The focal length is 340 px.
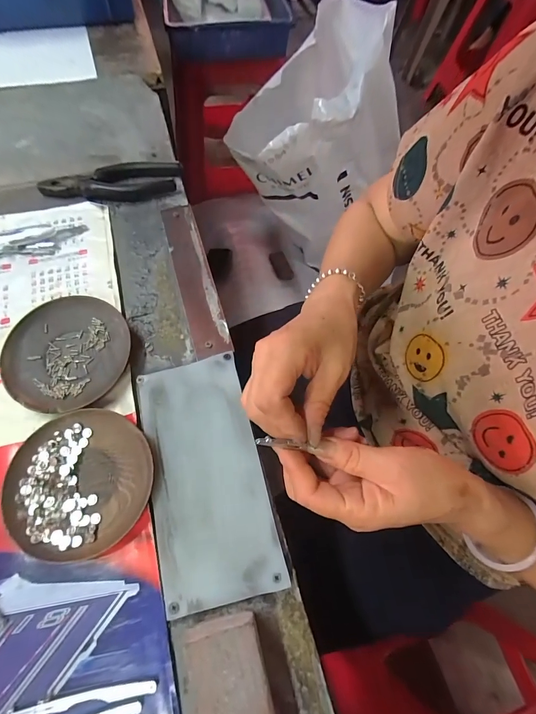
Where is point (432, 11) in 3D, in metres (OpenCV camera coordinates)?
(0.650, -1.366, 1.421)

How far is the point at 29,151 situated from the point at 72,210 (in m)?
0.135

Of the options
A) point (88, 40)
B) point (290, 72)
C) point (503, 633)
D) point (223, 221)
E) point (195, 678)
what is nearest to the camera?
point (195, 678)

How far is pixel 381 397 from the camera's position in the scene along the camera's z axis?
1.212 ft

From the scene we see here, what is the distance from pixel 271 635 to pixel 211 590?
0.056 meters

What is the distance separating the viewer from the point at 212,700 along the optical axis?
0.666 feet

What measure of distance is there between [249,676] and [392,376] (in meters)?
0.274

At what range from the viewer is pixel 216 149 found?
1.423 metres

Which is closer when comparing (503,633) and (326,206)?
(503,633)

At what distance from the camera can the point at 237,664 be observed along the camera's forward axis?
211 mm

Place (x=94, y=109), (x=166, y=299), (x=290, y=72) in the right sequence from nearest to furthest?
(x=166, y=299)
(x=94, y=109)
(x=290, y=72)

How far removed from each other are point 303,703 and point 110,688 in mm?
135

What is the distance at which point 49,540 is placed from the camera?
249mm

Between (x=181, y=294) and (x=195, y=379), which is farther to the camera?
(x=181, y=294)

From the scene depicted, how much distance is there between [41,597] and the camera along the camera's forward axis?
0.244 metres

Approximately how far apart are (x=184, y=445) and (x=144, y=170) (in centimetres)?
34.8

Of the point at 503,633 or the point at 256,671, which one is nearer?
the point at 256,671

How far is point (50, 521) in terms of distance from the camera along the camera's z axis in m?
0.255

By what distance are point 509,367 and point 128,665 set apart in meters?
0.345

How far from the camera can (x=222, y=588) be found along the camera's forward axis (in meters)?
0.245

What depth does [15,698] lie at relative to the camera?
0.718 feet

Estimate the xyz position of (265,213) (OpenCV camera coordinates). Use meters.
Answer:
(-0.011, -0.482, 1.168)

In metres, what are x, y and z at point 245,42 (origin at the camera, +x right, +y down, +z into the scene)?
(-0.053, -0.740, 0.829)
